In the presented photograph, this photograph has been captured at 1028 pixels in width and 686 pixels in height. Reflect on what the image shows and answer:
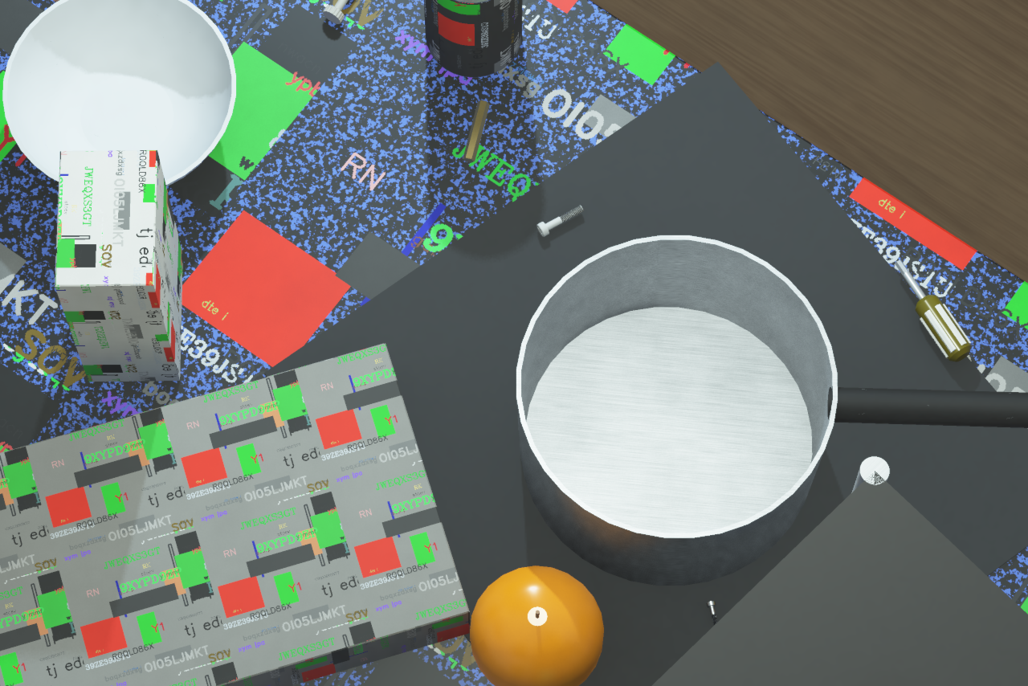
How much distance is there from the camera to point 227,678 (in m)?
2.020

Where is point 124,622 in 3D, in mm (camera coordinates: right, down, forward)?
(-243, 175, 2032)

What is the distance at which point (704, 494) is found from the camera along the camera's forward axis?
6.927 feet

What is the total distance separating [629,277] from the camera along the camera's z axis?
210.1 centimetres

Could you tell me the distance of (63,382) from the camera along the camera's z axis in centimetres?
214.3

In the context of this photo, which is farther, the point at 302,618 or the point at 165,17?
the point at 165,17

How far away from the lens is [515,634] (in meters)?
2.005

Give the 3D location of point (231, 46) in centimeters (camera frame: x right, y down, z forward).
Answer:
(-19.3, -20.3, 222.9)

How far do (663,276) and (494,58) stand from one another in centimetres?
20.5

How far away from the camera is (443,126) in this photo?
220.8 cm

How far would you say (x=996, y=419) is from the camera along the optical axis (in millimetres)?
1999

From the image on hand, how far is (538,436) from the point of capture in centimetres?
212.5

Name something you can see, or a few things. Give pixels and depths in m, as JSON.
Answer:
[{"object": "bolt", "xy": [557, 221], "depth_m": 2.175}, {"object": "pot", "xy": [691, 408], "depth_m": 2.132}]

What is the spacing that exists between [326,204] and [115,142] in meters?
0.150

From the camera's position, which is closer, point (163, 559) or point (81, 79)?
point (163, 559)

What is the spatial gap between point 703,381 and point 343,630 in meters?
0.298

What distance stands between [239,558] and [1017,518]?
50.4 cm
